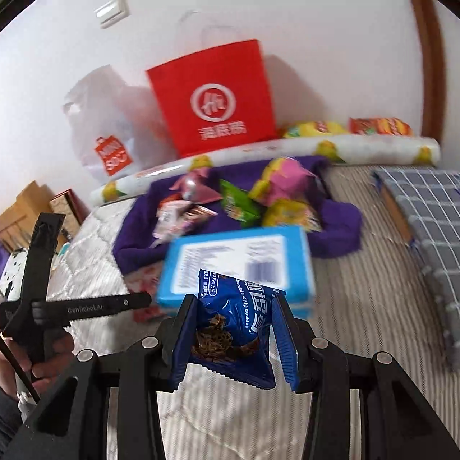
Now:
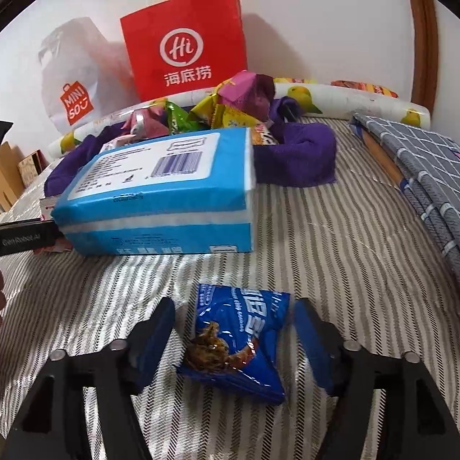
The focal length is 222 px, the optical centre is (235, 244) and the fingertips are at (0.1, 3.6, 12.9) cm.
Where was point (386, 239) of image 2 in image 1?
[394, 297]
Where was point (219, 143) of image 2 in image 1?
[288, 251]
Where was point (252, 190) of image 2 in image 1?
[315, 294]
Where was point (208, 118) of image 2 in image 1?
[263, 201]
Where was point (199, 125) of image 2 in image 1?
[255, 204]
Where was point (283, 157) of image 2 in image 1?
[326, 241]
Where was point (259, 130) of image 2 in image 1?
[306, 214]
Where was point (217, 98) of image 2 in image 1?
[270, 185]
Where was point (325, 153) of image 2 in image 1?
[355, 232]
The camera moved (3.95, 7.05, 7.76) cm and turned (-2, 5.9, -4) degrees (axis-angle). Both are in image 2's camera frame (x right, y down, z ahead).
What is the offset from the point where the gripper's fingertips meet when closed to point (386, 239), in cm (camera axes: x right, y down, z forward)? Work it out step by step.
Same point in image 1: (394, 297)
Lens distortion: too large to triangulate
Depth ~ 14.7 cm
Right of the camera ~ 12.1 cm
Down from the camera ~ -0.3 cm
From the fingertips = (right, down, depth) - fingertips = (12.1, -0.3, 14.7) - (0.1, 3.6, 12.9) = (12.0, -3.9, 1.8) cm
Between the fingers? no
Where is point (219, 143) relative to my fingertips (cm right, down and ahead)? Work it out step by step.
Same point in image 1: (288, 251)
Lens distortion: too large to triangulate
Depth ~ 14.1 cm
Right of the camera ~ -1.1 cm
Down from the camera ~ -6.9 cm
From the fingertips = (right, down, depth) - fingertips = (-1.1, -6.9, 14.1) - (0.1, 3.6, 12.9) = (-1.2, -10.5, 1.2) cm
Between the fingers? no
